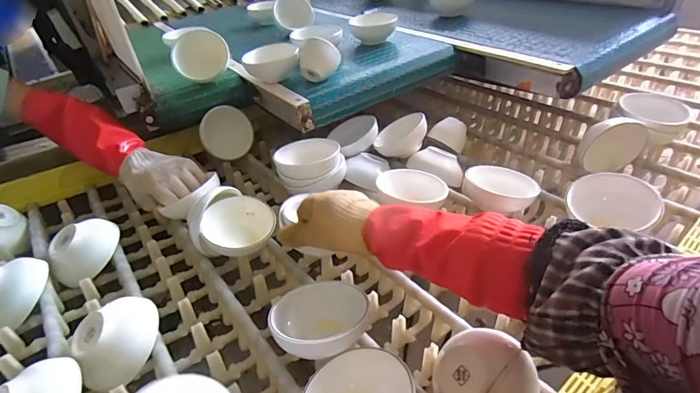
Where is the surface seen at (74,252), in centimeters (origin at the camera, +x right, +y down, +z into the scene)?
(-44.1, 8.9, 62.9)

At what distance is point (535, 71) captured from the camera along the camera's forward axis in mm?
749

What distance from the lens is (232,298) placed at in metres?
0.552

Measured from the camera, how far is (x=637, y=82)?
0.970 m

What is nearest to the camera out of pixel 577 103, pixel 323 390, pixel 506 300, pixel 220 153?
pixel 506 300

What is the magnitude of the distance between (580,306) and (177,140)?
86.3cm

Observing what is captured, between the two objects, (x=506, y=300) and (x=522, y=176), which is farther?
(x=522, y=176)

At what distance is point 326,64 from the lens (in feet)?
2.579

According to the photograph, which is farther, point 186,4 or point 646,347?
point 186,4

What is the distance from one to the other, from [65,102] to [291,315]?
24.25 inches

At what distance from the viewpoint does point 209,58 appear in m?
0.889

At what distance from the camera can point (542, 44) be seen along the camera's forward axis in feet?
2.629

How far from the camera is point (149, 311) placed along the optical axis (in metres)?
0.529

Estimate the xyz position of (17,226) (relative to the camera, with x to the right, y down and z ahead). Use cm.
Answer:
(-59.1, 5.3, 69.8)

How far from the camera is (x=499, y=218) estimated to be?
403mm

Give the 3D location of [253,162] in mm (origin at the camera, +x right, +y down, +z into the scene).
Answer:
(-211, -75, 863)

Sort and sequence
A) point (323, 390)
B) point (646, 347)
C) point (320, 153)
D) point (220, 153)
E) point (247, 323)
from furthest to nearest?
1. point (220, 153)
2. point (320, 153)
3. point (247, 323)
4. point (323, 390)
5. point (646, 347)

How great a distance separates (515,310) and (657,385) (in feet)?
0.451

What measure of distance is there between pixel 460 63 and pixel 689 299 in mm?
718

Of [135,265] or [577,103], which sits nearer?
[135,265]

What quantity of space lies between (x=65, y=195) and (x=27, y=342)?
354mm

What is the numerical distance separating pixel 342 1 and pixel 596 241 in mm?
1225

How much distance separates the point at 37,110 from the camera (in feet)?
2.402
